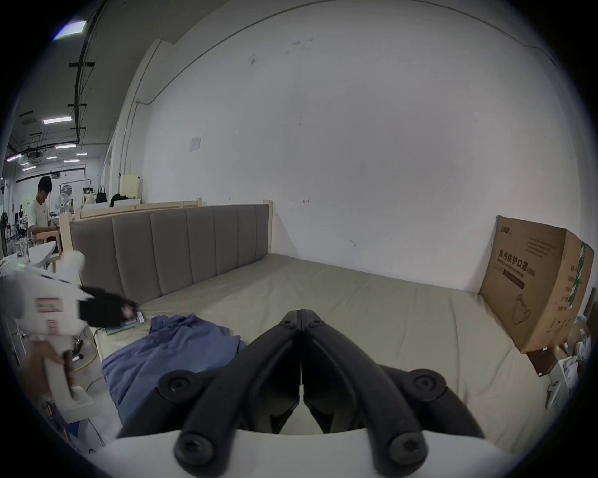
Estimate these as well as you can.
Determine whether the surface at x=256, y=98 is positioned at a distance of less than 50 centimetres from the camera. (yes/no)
No.
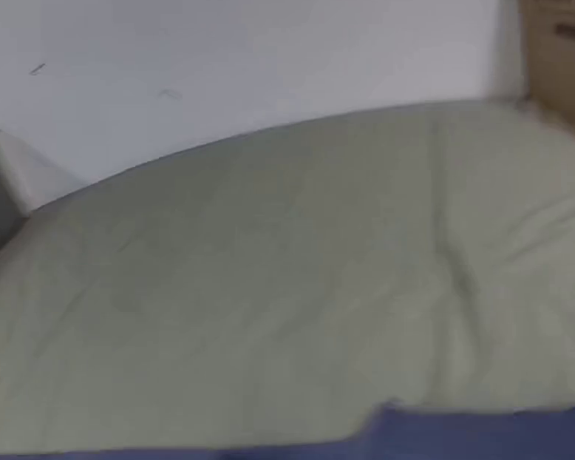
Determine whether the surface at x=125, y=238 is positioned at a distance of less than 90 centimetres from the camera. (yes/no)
Yes.
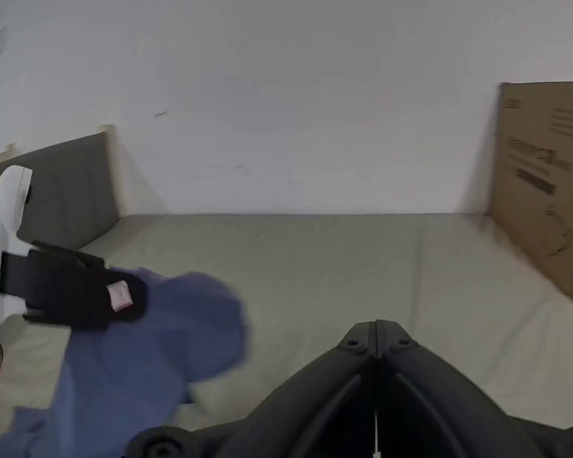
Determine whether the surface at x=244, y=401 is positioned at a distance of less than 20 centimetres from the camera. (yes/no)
No.
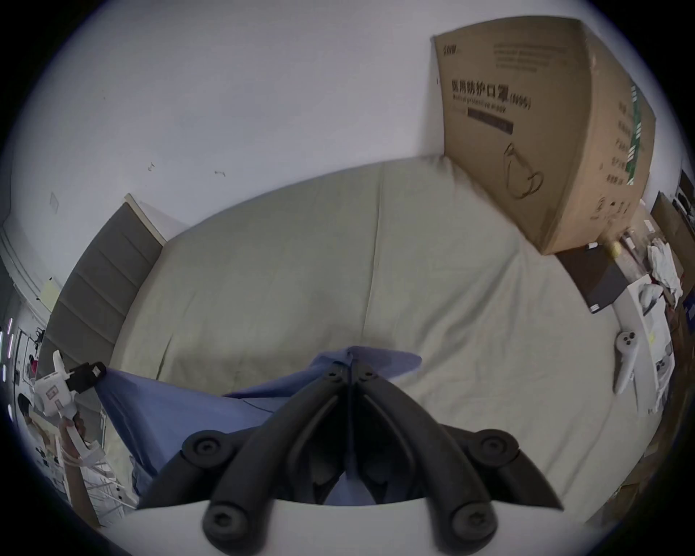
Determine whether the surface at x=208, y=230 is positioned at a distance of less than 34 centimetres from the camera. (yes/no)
No.
